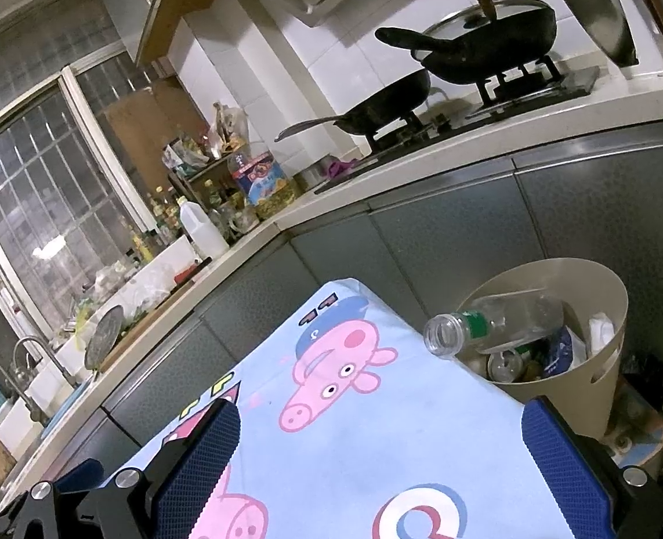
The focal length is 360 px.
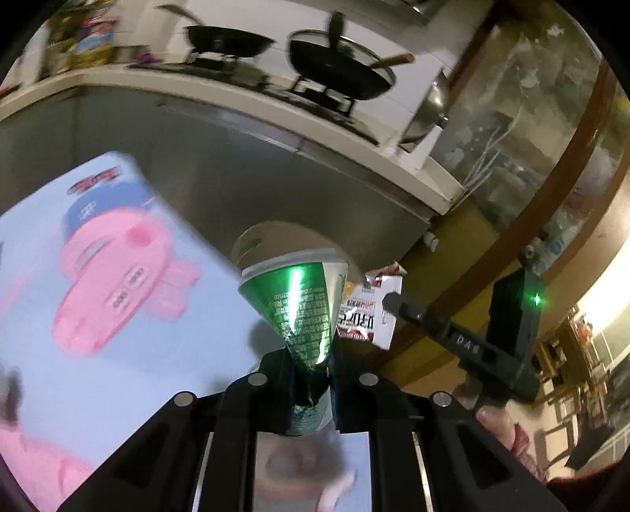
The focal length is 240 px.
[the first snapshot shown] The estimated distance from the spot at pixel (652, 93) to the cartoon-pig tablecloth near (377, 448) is 534 mm.
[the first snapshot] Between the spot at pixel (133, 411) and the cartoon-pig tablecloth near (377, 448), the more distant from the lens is the spot at pixel (133, 411).
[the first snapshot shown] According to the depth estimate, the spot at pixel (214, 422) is 97 mm from the camera.
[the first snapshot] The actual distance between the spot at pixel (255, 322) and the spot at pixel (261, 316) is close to 27 mm.
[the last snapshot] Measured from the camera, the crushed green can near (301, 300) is 100 mm away.
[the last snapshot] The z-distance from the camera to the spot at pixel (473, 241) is 428 mm.
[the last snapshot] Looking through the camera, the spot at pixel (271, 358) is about 94 mm away.
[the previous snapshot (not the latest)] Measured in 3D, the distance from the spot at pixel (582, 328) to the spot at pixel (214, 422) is 455 mm.
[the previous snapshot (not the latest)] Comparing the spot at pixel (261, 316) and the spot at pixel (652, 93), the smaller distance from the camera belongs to the spot at pixel (652, 93).
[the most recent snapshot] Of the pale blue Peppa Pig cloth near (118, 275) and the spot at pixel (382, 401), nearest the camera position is the spot at pixel (382, 401).
